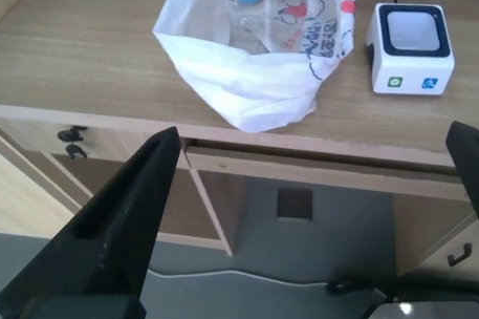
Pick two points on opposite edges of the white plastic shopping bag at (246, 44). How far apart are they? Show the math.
Actual size ≈ 23.3 cm
Edges: (160, 44), (352, 44)
Size in pixels = 352 - 160 = 192 px
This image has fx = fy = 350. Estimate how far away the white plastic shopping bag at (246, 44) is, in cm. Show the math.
Depth = focal length × actual size / size in pixels = 350 × 23.3 / 192 = 42.5 cm
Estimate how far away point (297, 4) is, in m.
0.571
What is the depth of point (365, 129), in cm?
44.1
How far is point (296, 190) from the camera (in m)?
1.182
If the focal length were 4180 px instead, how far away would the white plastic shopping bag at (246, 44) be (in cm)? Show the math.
Depth = focal length × actual size / size in pixels = 4180 × 23.3 / 192 = 507.3 cm
